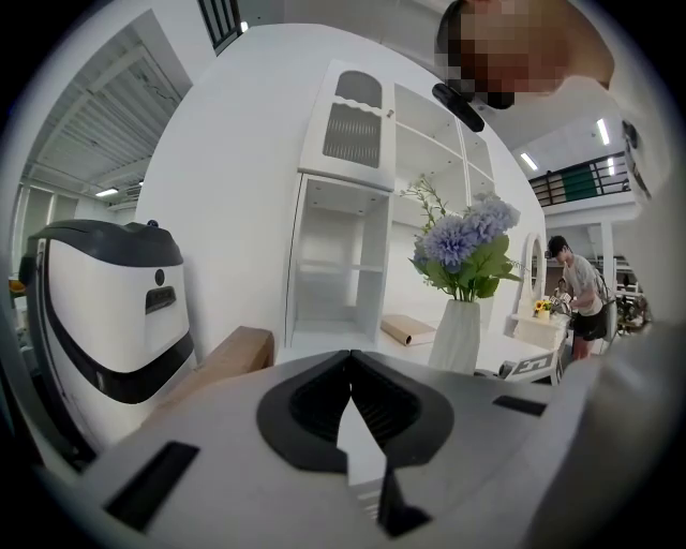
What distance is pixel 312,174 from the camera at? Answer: about 0.411m
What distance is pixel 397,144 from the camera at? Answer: about 0.583m
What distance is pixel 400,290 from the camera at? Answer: about 0.800m
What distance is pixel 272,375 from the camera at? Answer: about 0.070m
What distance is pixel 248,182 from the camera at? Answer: about 0.626m
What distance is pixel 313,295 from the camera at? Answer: about 0.697m
